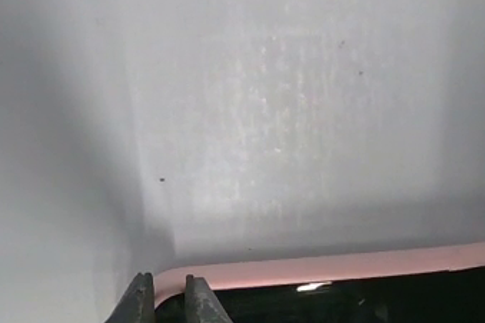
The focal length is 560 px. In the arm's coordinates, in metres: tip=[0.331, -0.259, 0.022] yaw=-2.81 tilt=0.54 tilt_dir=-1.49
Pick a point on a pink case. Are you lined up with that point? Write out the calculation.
Pink case: pixel (361, 259)
Where the gripper would land: (163, 269)
Gap right in the image ≈ 0.057 m
Gap up in the image ≈ 0.002 m
Image right, in the arm's axes = (cos(yaw), sin(yaw)) = (cos(-2.81), sin(-2.81)) = (-0.946, -0.326)
Image up, in the arm's axes = (-sin(yaw), cos(yaw)) = (0.326, -0.946)
Move = gap right × image right + gap up × image up = 0.057 × (-0.946, -0.326) + 0.002 × (0.326, -0.946) = (-0.053, -0.020) m
New position = tip + move = (0.331, -0.259) + (-0.053, -0.020) = (0.278, -0.279) m
Length of the move = √((-0.053)² + (-0.020)²) = 0.057 m
Lined up (within 0.02 m)? 0.057 ≥ 0.02, so no
